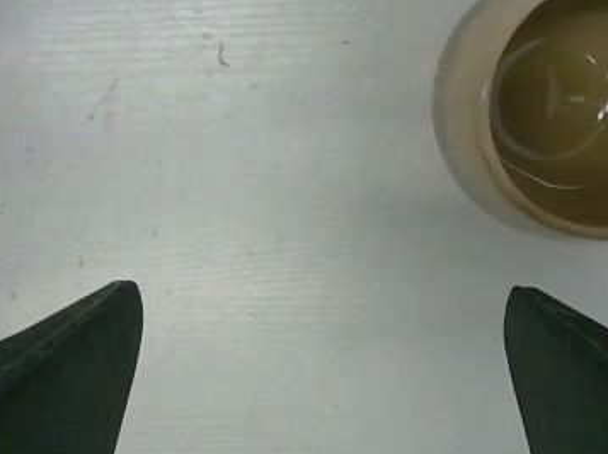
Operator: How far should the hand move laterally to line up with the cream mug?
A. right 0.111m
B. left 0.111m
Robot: A
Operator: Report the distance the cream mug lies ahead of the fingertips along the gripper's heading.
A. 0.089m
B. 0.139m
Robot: B
